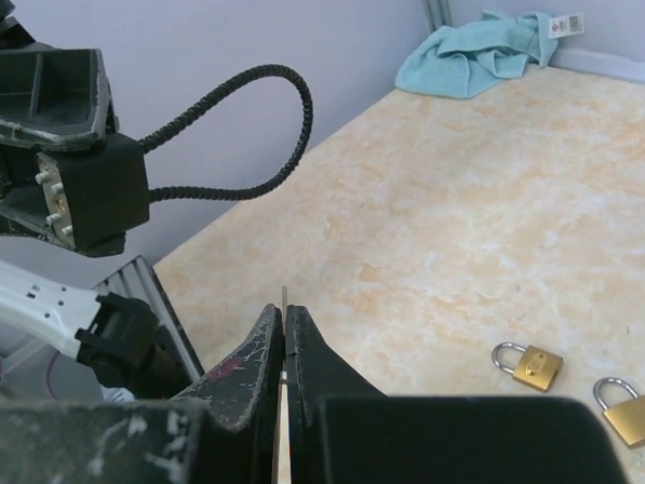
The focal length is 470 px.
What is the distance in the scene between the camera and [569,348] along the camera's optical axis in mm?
447

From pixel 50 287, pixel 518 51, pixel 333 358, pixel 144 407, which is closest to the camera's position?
pixel 144 407

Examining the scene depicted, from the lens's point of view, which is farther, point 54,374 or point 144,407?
point 54,374

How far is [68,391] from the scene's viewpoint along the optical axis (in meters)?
0.652

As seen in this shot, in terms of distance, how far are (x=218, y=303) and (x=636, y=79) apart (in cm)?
67.3

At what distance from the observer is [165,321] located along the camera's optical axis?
68.1cm

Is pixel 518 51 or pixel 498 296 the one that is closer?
pixel 498 296

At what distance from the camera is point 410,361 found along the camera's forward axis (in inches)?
19.60

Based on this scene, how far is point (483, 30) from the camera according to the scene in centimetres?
81.6

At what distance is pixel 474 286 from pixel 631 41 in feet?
1.482

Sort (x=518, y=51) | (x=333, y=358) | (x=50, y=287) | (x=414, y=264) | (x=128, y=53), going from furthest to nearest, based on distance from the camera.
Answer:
1. (x=518, y=51)
2. (x=128, y=53)
3. (x=414, y=264)
4. (x=50, y=287)
5. (x=333, y=358)

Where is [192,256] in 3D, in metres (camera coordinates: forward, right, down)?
(0.774, -0.218, 0.025)

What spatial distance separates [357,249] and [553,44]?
469mm

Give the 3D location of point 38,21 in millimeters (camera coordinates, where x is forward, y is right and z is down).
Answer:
(607, -381, -296)

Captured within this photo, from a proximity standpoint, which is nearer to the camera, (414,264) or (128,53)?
(414,264)

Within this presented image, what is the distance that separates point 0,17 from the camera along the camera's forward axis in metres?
0.249

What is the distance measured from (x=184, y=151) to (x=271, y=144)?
166mm

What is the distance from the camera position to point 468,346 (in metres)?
0.486

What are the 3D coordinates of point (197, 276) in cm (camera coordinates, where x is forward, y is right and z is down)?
(73.5, -20.0, 5.4)

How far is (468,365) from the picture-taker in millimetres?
472

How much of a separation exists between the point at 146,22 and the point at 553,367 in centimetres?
68.8

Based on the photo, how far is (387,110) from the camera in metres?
0.862

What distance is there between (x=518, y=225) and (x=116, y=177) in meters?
0.514
